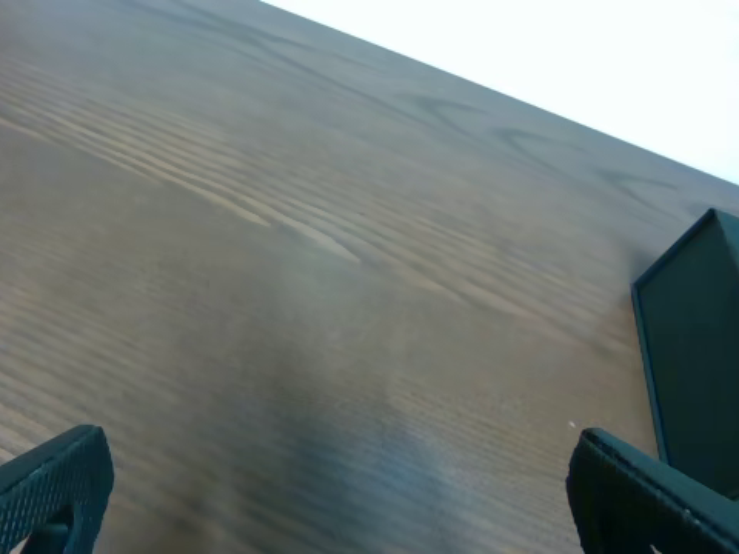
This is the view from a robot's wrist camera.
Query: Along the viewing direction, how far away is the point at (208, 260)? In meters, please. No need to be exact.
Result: Looks like 0.29 m.
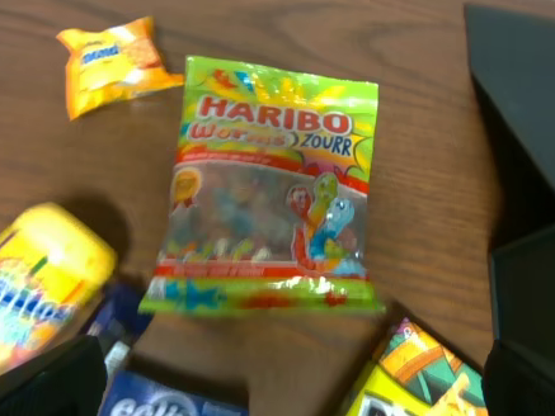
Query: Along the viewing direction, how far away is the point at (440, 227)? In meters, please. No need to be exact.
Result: Looks like 0.30 m.
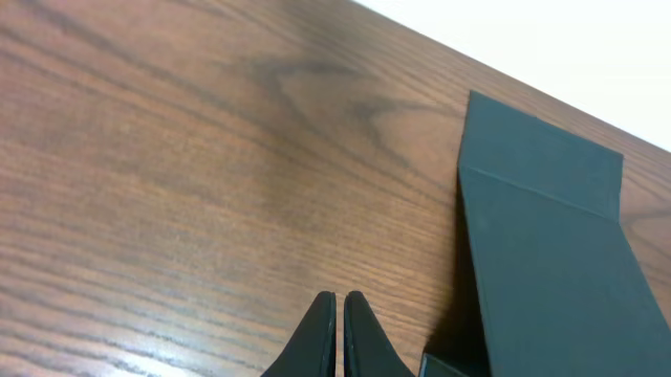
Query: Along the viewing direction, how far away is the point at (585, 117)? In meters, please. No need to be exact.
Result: Looks like 0.37 m.
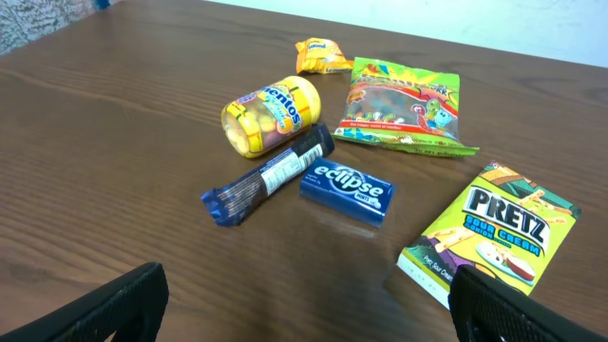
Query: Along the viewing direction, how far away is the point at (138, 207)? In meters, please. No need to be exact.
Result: Looks like 0.27 m.
